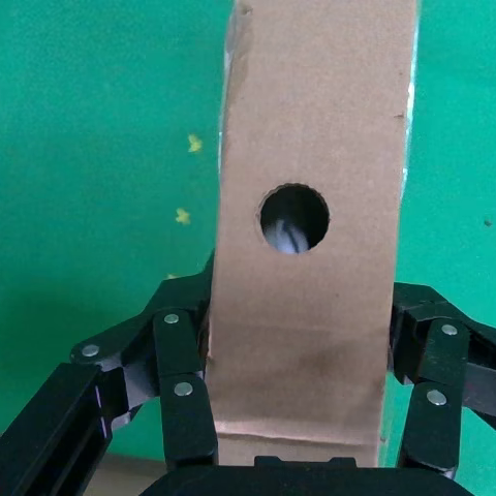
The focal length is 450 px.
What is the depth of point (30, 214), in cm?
36.1
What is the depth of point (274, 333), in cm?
12.0
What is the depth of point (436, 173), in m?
0.396
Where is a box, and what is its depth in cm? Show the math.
Pixel: (311, 207)
Edge pixels: (218, 225), (397, 236)
Span in pixels = √((397 - 218)² + (236 - 225)²) = 179 px
True span ≈ 4.7 cm
Depth = focal length × true span / span in pixels = 450 × 4.7 / 179 = 11.8 cm
